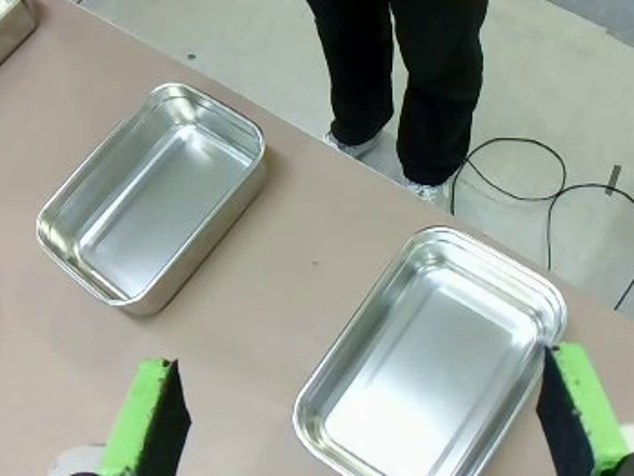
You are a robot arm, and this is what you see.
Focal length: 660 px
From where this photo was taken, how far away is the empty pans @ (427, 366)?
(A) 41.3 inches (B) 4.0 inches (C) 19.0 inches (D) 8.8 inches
(C)

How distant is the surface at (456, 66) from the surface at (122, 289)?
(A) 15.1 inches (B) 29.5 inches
(B)

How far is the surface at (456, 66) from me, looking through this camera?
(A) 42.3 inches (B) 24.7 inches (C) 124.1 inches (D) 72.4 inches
(A)

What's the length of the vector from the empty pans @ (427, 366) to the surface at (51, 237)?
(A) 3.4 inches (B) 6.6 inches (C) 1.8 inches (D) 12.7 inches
(D)

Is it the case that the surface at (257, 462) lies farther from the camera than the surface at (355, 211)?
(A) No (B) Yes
(A)

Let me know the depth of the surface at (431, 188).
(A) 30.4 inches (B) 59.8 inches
(B)

